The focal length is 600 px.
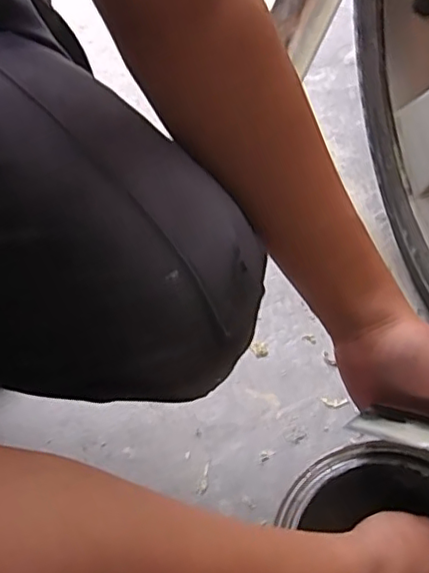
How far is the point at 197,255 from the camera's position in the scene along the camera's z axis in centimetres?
30.3

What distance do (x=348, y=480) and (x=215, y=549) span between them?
0.28m

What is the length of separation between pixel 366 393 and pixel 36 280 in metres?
0.23

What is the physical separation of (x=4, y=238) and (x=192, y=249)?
0.09 meters

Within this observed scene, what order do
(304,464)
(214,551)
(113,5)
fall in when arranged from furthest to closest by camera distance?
(304,464) > (113,5) > (214,551)

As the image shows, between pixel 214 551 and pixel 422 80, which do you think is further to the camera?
pixel 422 80

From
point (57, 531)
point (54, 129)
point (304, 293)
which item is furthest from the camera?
point (304, 293)

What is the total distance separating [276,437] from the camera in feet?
1.82

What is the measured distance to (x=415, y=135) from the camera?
0.56 meters

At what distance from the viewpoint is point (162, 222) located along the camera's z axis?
301 mm

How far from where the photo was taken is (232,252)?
0.32 meters

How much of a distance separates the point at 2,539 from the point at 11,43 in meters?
0.26

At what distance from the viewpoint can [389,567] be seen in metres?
0.29

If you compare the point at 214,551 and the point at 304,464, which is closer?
the point at 214,551

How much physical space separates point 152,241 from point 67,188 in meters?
0.05

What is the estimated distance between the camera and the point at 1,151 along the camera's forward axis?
0.993 ft

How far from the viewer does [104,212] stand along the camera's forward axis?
0.977 feet

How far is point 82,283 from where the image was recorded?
29.6 cm

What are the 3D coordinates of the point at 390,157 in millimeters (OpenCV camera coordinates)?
(176, -127, 607)

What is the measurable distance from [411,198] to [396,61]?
126 mm

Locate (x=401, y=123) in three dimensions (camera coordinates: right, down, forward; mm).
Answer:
(177, -153, 577)

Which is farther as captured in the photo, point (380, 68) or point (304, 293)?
point (380, 68)

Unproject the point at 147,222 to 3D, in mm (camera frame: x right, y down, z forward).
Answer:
(-33, -31, 299)
